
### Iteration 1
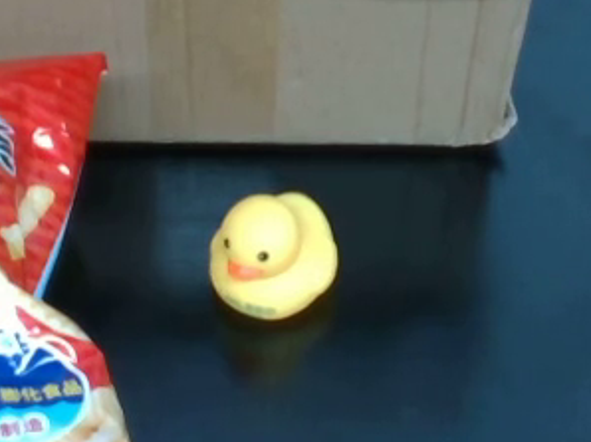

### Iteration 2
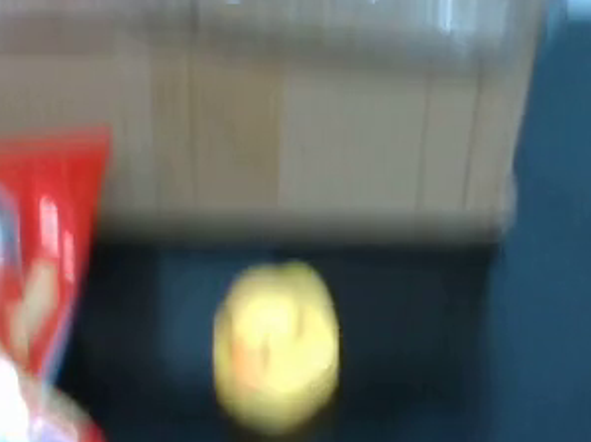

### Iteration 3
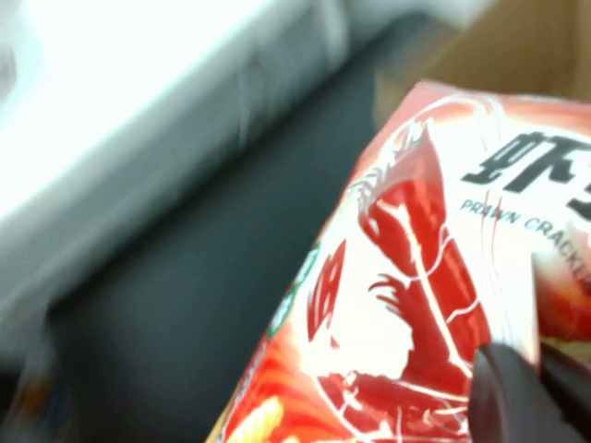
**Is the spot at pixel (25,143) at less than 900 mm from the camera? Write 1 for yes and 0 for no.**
1

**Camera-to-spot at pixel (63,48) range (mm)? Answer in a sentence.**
The depth of the spot at pixel (63,48) is 589 mm.

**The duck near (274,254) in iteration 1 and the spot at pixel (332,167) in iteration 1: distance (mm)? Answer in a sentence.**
Between the duck near (274,254) in iteration 1 and the spot at pixel (332,167) in iteration 1, the distance is 95 mm.

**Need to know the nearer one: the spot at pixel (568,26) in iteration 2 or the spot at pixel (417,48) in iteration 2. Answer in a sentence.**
Of the spot at pixel (568,26) in iteration 2 and the spot at pixel (417,48) in iteration 2, the lower depth value goes to the spot at pixel (417,48) in iteration 2.

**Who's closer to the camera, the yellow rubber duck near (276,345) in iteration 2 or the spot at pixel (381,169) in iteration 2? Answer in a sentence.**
From the camera's viewpoint, the closer of the yellow rubber duck near (276,345) in iteration 2 and the spot at pixel (381,169) in iteration 2 is the yellow rubber duck near (276,345) in iteration 2.

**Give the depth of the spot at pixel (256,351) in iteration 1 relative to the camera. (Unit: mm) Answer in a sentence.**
The picture puts the spot at pixel (256,351) in iteration 1 at a depth of 431 mm.

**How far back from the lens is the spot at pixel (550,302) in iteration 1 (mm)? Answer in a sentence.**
The scene depth at the spot at pixel (550,302) in iteration 1 is 456 mm.

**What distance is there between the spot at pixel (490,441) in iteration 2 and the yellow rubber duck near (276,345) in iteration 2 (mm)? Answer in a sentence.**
In the real scene, the spot at pixel (490,441) in iteration 2 and the yellow rubber duck near (276,345) in iteration 2 are separated by 87 mm, point to point.

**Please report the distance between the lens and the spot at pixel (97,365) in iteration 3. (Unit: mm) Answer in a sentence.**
The distance between the lens and the spot at pixel (97,365) in iteration 3 is 533 mm.

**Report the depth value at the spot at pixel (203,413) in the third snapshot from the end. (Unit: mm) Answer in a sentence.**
The camera is separated from the spot at pixel (203,413) in the third snapshot from the end by 410 mm.

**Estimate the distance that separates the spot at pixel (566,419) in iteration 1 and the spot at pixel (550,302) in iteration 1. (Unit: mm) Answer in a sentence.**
As the crow flies, the spot at pixel (566,419) in iteration 1 to the spot at pixel (550,302) in iteration 1 is 55 mm.

